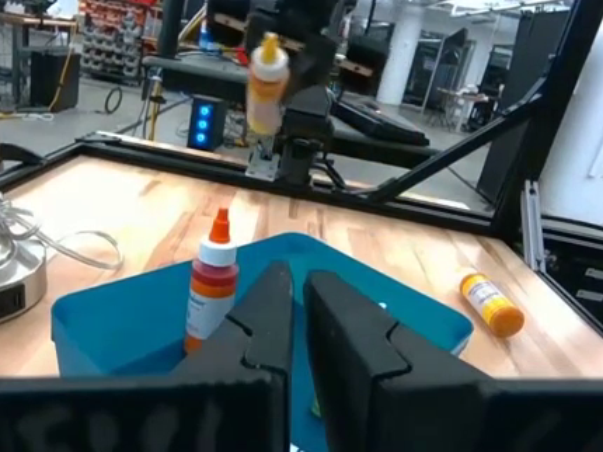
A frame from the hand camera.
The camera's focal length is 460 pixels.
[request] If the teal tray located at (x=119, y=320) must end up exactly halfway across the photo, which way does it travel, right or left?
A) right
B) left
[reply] A
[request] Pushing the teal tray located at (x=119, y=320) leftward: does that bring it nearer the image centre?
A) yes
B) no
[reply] B
